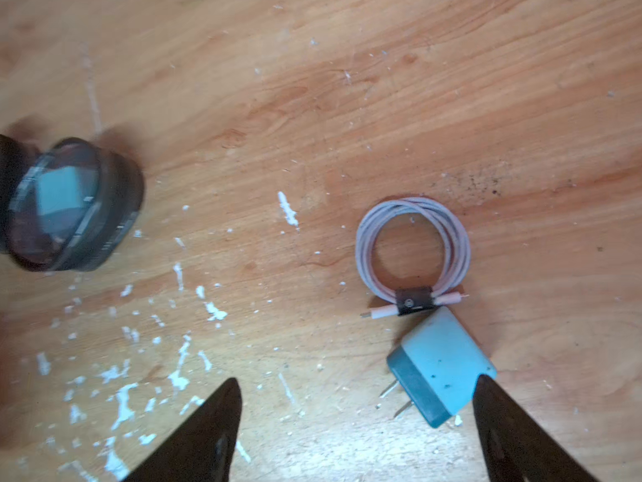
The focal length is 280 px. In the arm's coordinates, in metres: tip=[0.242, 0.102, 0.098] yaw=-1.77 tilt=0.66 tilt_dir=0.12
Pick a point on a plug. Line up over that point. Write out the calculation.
Plug: at (439, 362)
Where the gripper would land: (393, 340)
Gap right in the picture ≈ 0.027 m
Gap up in the picture ≈ -0.005 m
Picture right, in the arm's axes = (cos(yaw), sin(yaw)) = (cos(-1.77), sin(-1.77)) = (-0.198, -0.980)
Picture up, in the arm's axes = (-sin(yaw), cos(yaw)) = (0.980, -0.198)
Move = gap right × picture right + gap up × picture up = 0.027 × (-0.198, -0.980) + (-0.005) × (0.980, -0.198) = (-0.010, -0.025) m
New position = tip + move = (0.242, 0.102) + (-0.010, -0.025) = (0.232, 0.077) m
Length of the move = √((-0.010)² + (-0.025)²) = 0.027 m
Lined up to begin with (within 0.02 m)? 0.027 ≥ 0.02, so no
